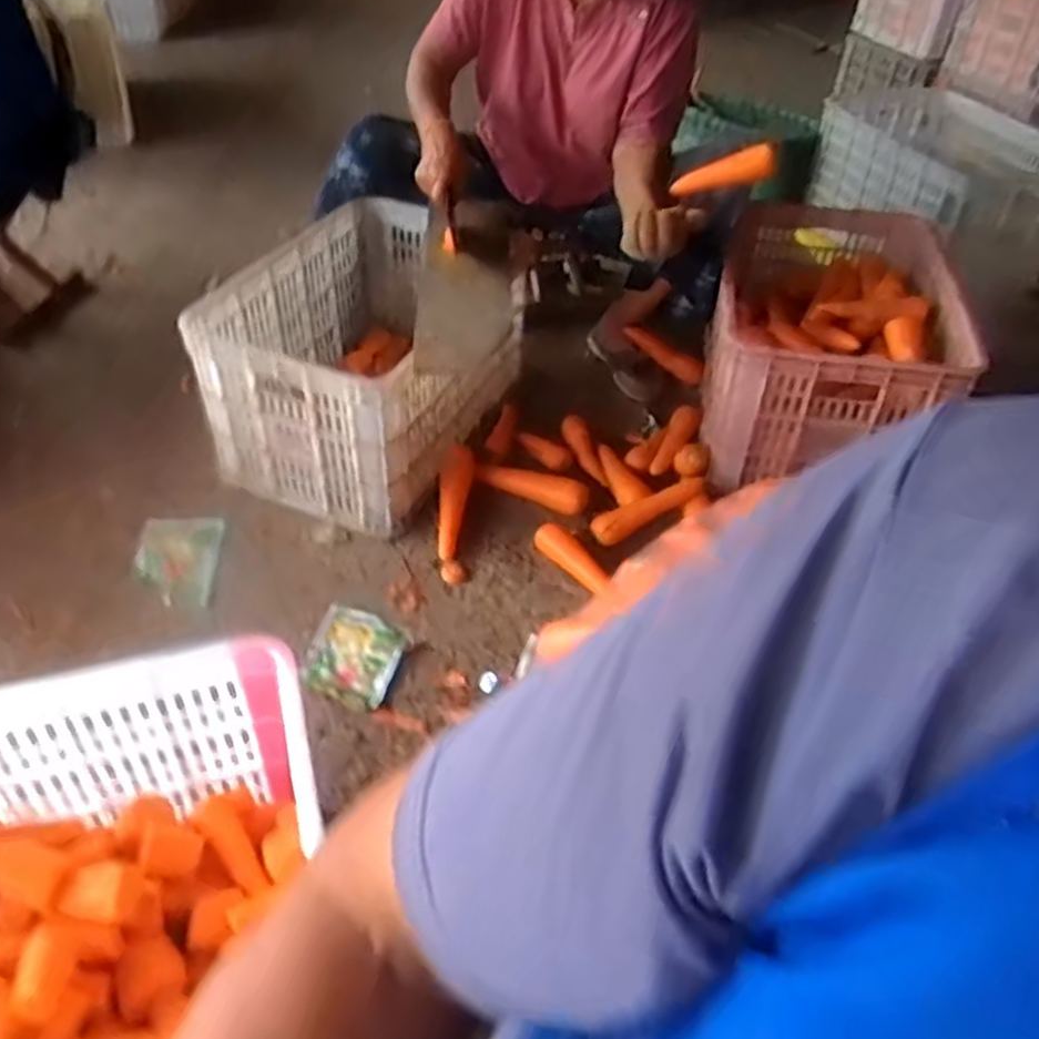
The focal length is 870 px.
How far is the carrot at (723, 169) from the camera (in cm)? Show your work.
Edge pixels: (668, 192), (778, 154)
Actual size ≈ 17.2 cm
Size in the image = sqrt((778 - 668)^2 + (192 - 154)^2) = 116 px
Depth = focal length * actual size / size in the image = 870 * 17.2 / 116 = 129.0 cm
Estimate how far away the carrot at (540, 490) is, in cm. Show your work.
Edge pixels: (480, 465), (587, 505)
Actual size ≈ 17.9 cm
Size in the image = sqrt((587 - 480)^2 + (505 - 465)^2) = 114 px
Depth = focal length * actual size / size in the image = 870 * 17.9 / 114 = 136.6 cm
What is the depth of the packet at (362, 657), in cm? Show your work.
Edge pixels: (373, 613), (334, 699)
Actual size ≈ 12.6 cm
Size in the image = sqrt((373 - 334)^2 + (699 - 613)^2) = 94 px
Depth = focal length * actual size / size in the image = 870 * 12.6 / 94 = 116.6 cm
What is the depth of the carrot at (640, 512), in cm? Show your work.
Edge pixels: (591, 532), (704, 485)
Actual size ≈ 18.9 cm
Size in the image = sqrt((704 - 591)^2 + (532 - 485)^2) = 122 px
Depth = focal length * actual size / size in the image = 870 * 18.9 / 122 = 134.8 cm
